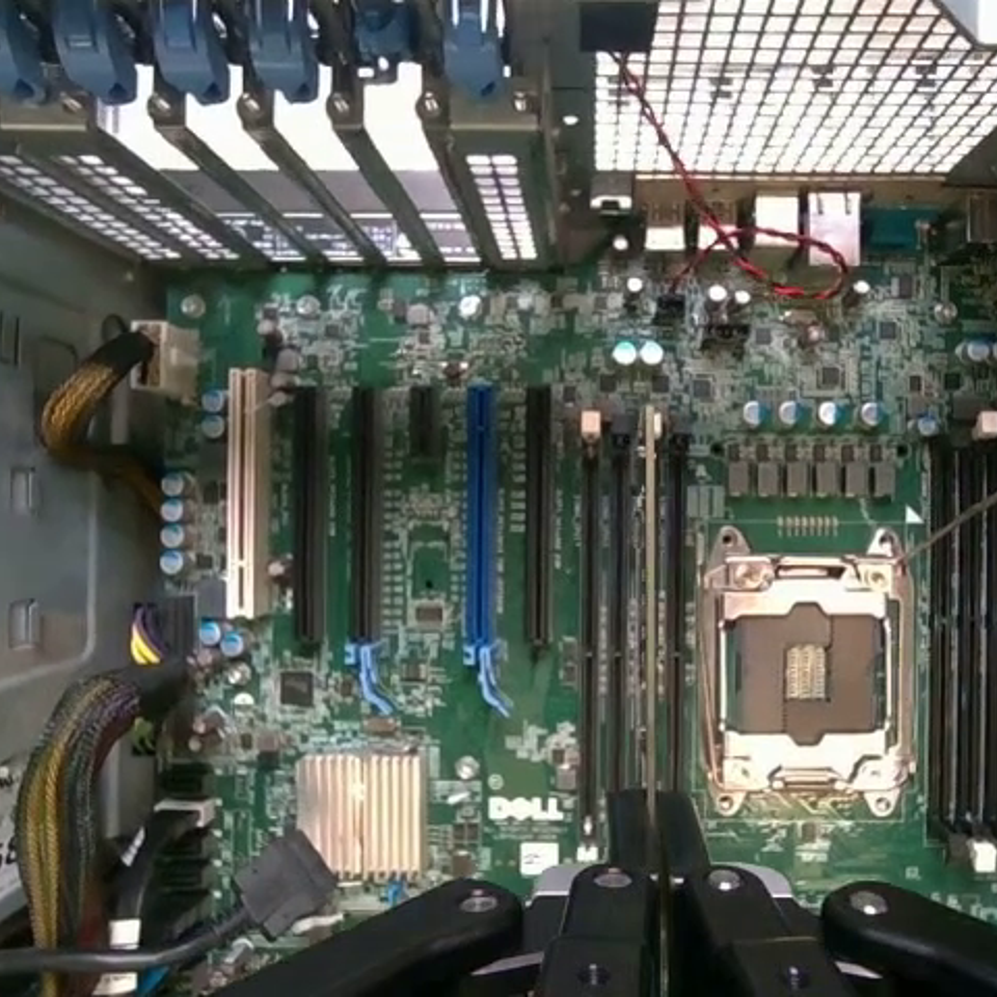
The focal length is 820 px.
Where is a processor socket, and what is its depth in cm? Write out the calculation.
Position in the image: (806, 644)
Opposite edges: (805, 555), (805, 792)
Span in the image = 792 - 555 = 237 px
True span ≈ 8.4 cm
Distance from the camera = focal length · true span / span in the image = 820 · 8.4 / 237 = 29.1 cm
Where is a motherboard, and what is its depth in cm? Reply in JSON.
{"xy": [524, 549], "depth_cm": 29.4}
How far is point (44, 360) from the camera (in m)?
0.241
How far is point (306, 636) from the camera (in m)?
0.286
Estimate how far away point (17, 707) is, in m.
0.232
